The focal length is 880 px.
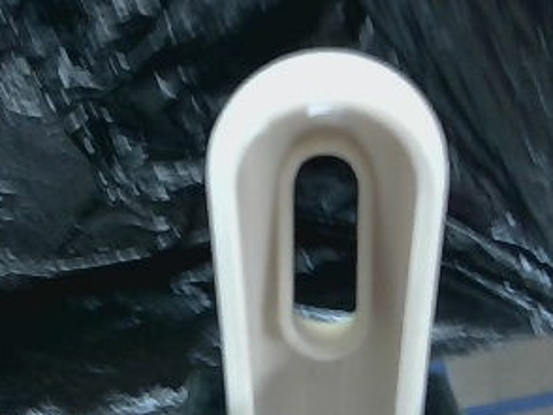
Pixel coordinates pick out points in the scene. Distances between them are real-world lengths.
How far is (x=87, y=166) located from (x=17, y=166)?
0.030 m

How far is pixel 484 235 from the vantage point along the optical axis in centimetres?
29.9

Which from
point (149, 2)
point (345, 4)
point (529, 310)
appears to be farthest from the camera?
point (149, 2)

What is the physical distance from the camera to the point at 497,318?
1.007 feet

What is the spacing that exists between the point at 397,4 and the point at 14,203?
0.186 m

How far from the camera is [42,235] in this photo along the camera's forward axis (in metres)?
0.368

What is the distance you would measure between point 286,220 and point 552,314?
196mm

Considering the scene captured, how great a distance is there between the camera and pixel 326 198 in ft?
1.016

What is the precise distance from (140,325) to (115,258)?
3.1cm

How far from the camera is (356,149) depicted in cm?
12.8

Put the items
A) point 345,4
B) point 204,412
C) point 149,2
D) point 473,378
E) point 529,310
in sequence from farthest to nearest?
point 473,378 → point 149,2 → point 529,310 → point 345,4 → point 204,412

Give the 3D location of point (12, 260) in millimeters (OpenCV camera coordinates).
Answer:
(-112, 22, 371)

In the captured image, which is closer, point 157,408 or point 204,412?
point 204,412

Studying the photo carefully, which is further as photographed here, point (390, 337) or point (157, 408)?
point (157, 408)

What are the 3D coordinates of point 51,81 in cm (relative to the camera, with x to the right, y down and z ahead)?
(-8.9, -5.0, 34.7)

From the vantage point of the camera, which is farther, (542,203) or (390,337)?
(542,203)

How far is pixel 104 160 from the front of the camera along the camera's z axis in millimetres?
358

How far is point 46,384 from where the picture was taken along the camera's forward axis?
351mm

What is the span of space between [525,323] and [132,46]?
17.7cm

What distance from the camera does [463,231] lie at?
0.982 feet

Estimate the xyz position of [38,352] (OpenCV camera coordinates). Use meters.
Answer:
(-0.097, 0.059, 0.358)

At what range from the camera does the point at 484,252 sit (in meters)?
0.301
